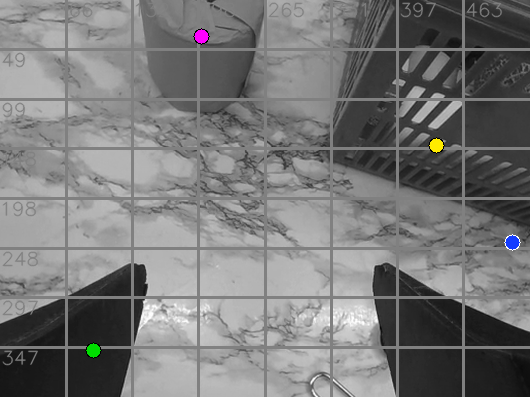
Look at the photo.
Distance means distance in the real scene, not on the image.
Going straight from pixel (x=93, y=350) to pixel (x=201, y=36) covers 27.7 centimeters.
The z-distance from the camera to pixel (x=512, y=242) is 43.7 centimeters.
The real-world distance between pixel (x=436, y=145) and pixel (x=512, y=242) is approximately 17.9 centimeters.
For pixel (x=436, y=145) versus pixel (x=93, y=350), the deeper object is pixel (x=436, y=145).
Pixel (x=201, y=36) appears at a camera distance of 32.6 centimeters.
